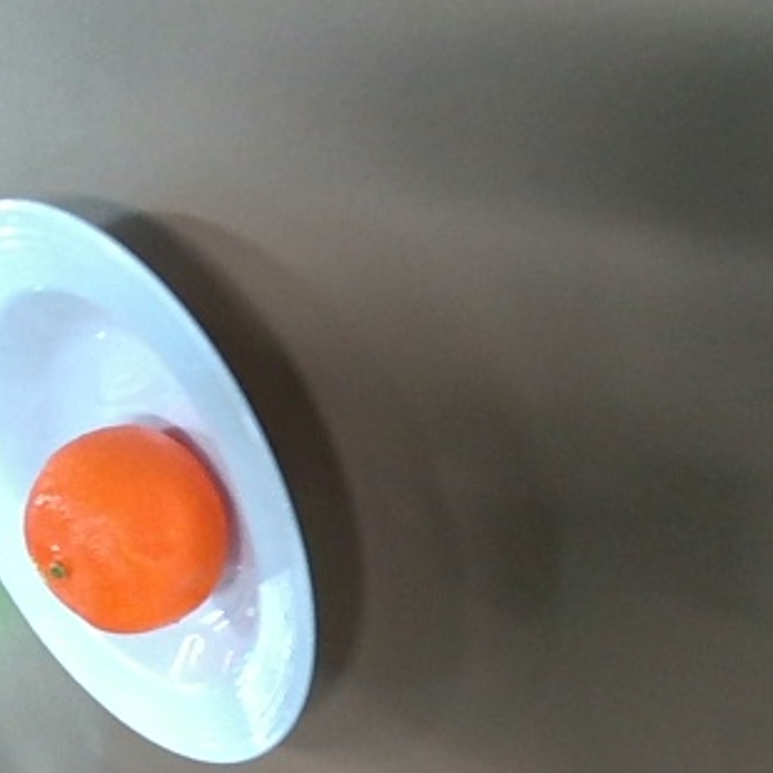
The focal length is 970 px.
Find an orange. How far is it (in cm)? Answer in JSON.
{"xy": [125, 517], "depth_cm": 31.9}
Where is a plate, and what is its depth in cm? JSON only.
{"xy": [56, 337], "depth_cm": 36.0}
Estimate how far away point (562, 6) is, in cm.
20.8
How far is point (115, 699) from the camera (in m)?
0.42
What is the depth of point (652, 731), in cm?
27.6
